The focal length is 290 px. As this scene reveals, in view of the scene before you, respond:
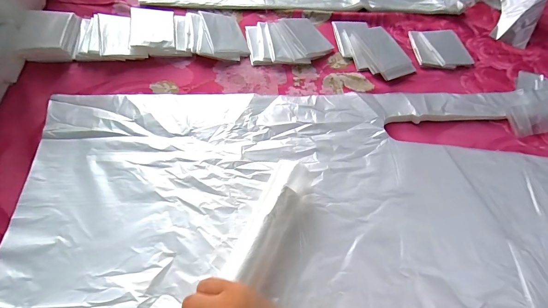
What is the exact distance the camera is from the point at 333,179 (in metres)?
0.364

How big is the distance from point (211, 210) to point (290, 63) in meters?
0.265

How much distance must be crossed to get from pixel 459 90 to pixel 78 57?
588mm

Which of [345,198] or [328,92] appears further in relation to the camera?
[328,92]

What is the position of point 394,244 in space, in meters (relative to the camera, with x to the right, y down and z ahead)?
(0.137, 0.103, 0.329)

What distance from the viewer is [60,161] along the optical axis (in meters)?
0.351

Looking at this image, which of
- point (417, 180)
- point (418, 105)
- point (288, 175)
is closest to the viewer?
point (288, 175)

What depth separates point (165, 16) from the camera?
18.33 inches

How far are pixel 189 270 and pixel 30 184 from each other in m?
0.214

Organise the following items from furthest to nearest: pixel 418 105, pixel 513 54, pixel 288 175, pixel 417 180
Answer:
pixel 513 54, pixel 418 105, pixel 417 180, pixel 288 175

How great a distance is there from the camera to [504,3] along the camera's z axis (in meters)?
0.530

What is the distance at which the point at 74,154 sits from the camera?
14.06 inches

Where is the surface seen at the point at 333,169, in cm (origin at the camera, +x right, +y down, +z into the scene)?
(7.6, 2.0, 37.0)

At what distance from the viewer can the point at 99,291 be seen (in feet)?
0.954

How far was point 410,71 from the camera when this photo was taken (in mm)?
463

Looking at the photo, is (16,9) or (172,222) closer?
(172,222)

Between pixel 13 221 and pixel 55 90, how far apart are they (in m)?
0.187

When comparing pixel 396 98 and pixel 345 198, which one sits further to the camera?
pixel 396 98

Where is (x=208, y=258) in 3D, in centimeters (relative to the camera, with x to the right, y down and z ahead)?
(-7.1, 11.2, 31.0)

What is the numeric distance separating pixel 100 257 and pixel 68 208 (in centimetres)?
7.1

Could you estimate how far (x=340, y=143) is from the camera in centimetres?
39.1

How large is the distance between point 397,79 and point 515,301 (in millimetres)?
317

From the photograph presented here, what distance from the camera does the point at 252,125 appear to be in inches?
15.48
